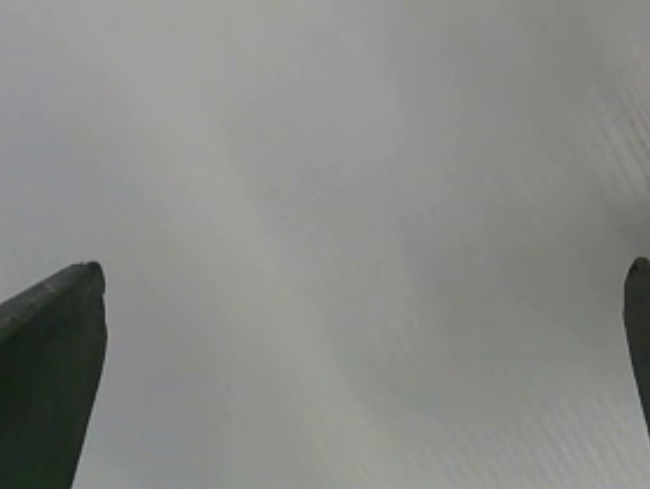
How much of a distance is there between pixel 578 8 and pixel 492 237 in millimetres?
93

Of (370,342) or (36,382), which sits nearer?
(36,382)

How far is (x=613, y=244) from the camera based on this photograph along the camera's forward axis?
0.335 metres

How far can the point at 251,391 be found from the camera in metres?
0.336

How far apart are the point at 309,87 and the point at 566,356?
13.7cm

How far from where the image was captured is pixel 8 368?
0.372 feet

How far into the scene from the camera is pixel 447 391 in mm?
336

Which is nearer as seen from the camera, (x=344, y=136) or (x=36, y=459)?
(x=36, y=459)

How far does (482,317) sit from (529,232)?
0.036 meters

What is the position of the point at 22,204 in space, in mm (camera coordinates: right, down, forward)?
(-109, -15, 337)

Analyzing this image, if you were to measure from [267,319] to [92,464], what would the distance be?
0.080 m

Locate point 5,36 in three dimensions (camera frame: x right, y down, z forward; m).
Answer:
(-0.117, -0.077, 0.337)

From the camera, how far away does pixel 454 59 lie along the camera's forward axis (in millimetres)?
336

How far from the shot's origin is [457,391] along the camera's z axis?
13.22 inches

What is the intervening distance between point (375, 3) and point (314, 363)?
0.135 meters

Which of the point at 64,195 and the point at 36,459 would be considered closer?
the point at 36,459

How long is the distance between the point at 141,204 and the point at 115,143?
24 millimetres

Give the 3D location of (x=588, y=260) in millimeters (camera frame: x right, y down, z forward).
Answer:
(98, 6, 335)

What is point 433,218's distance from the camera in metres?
0.336

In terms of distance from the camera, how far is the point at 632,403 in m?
0.335

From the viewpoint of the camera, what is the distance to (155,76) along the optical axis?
1.104 ft
